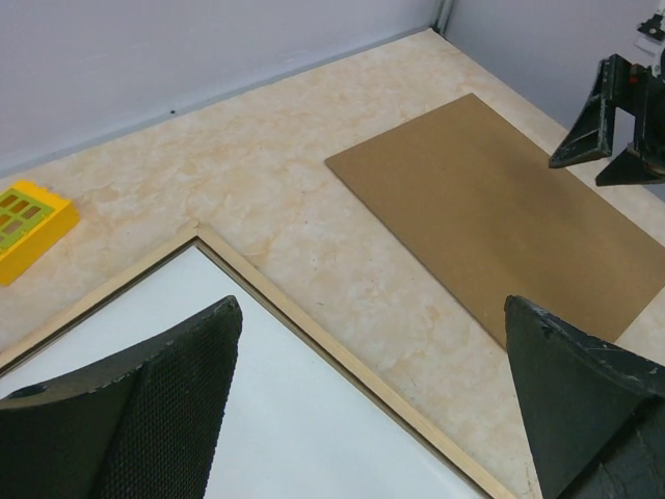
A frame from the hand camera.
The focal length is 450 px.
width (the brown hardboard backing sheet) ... 41 centimetres.
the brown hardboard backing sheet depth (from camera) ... 59 centimetres.
